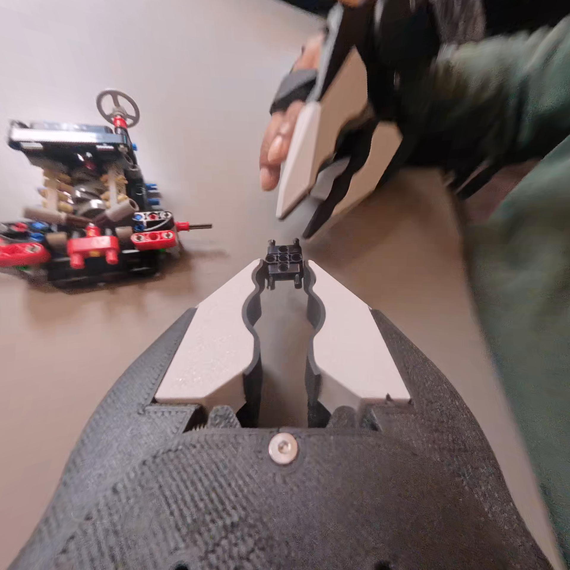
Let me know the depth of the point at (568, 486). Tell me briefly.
Close to 14.6 cm.
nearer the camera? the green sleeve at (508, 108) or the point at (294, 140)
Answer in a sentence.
That would be the point at (294, 140).
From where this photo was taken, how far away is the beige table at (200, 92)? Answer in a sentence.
That's 25.9 cm.
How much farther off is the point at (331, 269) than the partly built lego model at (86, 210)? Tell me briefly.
6.4 cm, approximately.
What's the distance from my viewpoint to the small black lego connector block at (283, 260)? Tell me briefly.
14.8 cm.
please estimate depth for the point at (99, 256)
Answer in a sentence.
It's 14.4 cm away.
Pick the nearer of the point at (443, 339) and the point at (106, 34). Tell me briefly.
Should be the point at (443, 339).
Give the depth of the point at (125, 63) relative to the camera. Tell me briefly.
About 24.7 cm from the camera.
